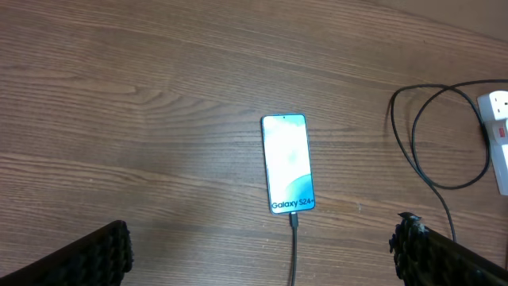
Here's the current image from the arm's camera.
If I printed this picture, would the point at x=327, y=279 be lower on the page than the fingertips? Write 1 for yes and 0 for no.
1
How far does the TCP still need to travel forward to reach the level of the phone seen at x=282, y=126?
12.6 in
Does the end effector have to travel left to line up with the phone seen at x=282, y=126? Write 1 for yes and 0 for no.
0
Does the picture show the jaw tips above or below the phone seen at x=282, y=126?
below
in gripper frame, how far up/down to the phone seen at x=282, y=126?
3.5 in down
